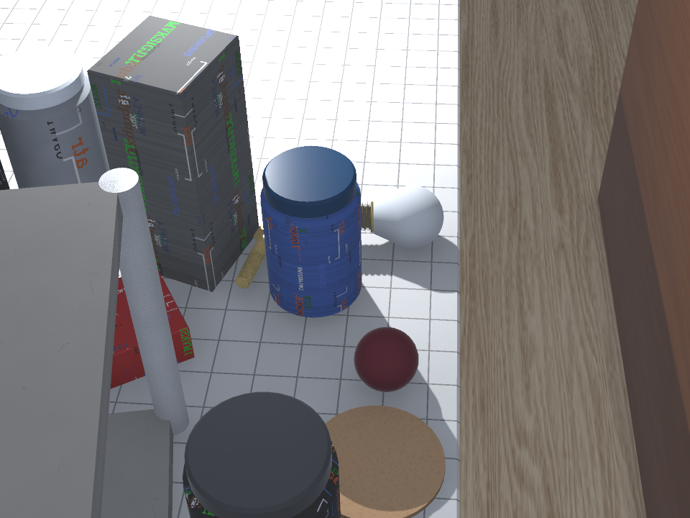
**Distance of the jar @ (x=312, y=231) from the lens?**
68.6 centimetres

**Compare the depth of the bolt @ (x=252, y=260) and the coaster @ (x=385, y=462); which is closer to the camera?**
the coaster

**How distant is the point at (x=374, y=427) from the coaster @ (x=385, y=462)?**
2.9 centimetres

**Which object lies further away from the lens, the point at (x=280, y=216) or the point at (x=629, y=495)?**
the point at (x=629, y=495)

